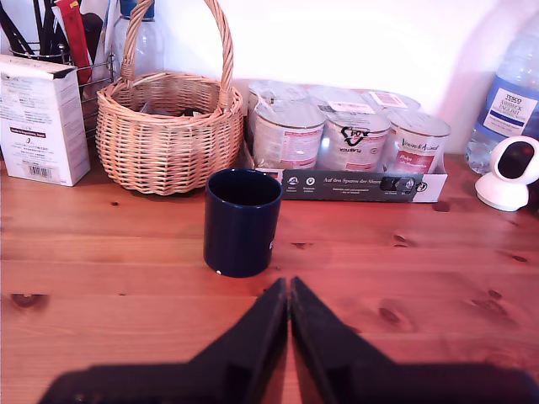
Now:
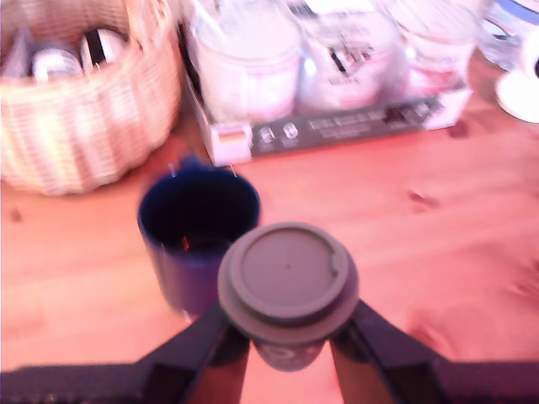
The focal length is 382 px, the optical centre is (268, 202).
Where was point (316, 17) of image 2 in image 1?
[335, 112]
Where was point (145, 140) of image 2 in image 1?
[210, 168]
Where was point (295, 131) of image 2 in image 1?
[312, 180]
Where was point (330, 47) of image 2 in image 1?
[341, 127]
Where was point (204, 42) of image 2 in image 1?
[260, 114]
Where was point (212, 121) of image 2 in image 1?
[257, 164]
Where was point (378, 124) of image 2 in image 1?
[375, 187]
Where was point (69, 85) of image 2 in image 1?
[178, 117]
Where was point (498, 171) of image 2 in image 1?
[470, 234]
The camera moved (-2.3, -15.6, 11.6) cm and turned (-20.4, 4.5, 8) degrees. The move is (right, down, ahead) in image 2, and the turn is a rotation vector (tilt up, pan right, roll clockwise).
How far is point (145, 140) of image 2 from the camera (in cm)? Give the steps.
Match in image 1: (210, 168)
Lens distortion: small
Without the rotation = (210, 168) rotated by (20.4, -4.5, -8) degrees = (156, 31)
Disparity in y = 31 - 140 = -109 px
Pixels from centre = 31 - 202 = -171 px
Depth = (focal length × move down - pixels from centre × move ahead) / disparity = (382 × (-15.6) - (-171) × 11.6) / (-109) = (-5959.2 - (-1983.6)) / (-109) = -3975.6 / (-109) = 36.5 cm
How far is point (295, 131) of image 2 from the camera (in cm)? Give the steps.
Match in image 1: (312, 180)
Lens distortion: small
Without the rotation = (312, 180) rotated by (20.4, -4.5, -8) degrees = (270, 31)
Disparity in y = 31 - 131 = -100 px
Pixels from centre = 31 - 202 = -171 px
Depth = (focal length × move down - pixels from centre × move ahead) / disparity = (382 × (-15.6) - (-171) × 11.6) / (-100) = (-5959.2 - (-1983.6)) / (-100) = -3975.6 / (-100) = 39.8 cm
